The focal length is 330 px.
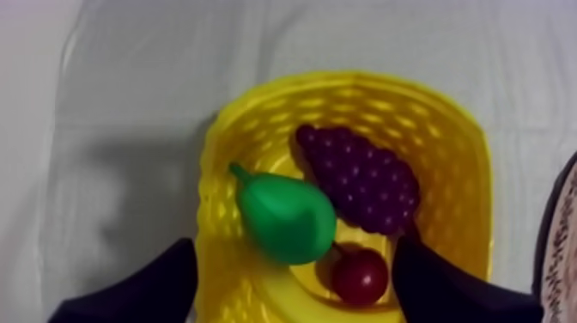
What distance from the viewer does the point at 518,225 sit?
0.963ft

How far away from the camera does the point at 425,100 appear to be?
0.748 ft

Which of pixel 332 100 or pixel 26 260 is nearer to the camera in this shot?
pixel 332 100

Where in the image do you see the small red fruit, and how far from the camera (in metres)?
(361, 277), 0.244 metres

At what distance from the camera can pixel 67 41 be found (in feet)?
1.25

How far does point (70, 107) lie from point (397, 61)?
1.320 ft

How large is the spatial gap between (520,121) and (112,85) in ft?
1.60

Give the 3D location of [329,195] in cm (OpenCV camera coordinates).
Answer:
(3.5, 2.7, 28.4)

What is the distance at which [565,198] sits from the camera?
0.28 meters

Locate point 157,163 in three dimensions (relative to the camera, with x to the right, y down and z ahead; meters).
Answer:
(-0.140, -0.001, 0.338)

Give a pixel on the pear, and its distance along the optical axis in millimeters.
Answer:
(288, 219), 237 millimeters

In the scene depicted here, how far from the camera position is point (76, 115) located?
359mm

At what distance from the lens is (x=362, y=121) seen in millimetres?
276

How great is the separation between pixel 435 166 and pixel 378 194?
2.16 inches

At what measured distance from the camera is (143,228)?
0.33 m

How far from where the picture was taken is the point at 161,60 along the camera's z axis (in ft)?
1.17

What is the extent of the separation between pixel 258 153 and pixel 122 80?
0.21 meters

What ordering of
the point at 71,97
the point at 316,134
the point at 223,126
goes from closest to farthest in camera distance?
the point at 223,126 < the point at 316,134 < the point at 71,97

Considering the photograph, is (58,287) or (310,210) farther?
(58,287)

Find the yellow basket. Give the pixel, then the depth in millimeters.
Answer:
[343, 81], 235 millimeters
